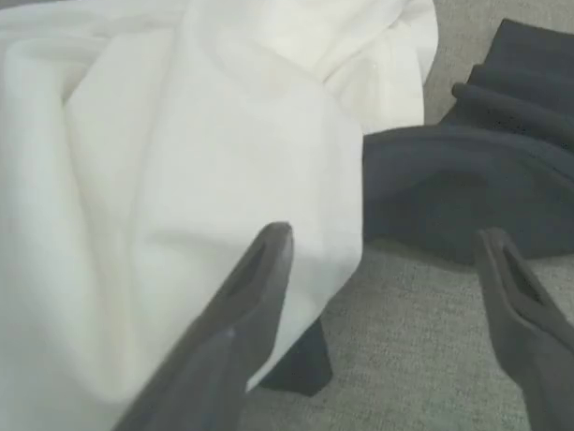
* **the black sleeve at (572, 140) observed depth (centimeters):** 16
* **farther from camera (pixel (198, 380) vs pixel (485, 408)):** pixel (485, 408)
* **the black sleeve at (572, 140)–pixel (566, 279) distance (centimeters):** 6
